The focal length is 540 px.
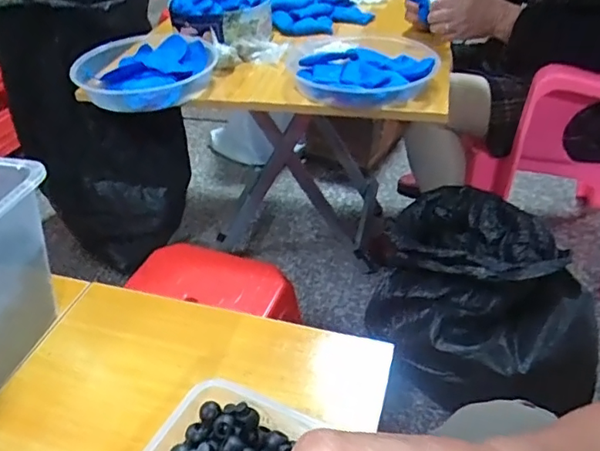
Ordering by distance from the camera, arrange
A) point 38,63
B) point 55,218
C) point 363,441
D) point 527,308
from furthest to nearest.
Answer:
point 55,218 > point 38,63 > point 527,308 > point 363,441

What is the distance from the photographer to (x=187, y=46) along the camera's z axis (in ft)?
3.073

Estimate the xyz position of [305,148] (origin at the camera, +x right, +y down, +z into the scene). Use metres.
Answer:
(0.014, -0.215, 1.517)

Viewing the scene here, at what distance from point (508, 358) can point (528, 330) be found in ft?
0.201

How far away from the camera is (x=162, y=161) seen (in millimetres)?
1307

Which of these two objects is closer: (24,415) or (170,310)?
(24,415)

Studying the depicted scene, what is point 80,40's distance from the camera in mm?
1098

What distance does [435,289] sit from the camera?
89.8 cm

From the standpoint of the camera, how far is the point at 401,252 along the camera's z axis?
0.955 metres

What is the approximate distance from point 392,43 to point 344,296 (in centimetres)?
54.6

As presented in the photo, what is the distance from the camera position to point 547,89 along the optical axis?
88.5 cm

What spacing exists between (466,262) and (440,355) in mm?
153

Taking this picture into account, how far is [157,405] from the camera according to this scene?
41.0 centimetres

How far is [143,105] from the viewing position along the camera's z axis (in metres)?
0.809

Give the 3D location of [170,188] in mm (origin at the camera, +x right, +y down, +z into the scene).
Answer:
(-326, -94, 1365)

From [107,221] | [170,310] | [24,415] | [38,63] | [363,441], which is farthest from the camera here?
[107,221]

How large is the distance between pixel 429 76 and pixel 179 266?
49.7 centimetres

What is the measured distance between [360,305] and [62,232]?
2.675 feet

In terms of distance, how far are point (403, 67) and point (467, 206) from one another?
324 mm

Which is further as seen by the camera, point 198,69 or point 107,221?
point 107,221

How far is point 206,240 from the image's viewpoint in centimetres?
136.1

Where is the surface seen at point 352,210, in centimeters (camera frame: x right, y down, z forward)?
(13.8, -3.9, 141.1)
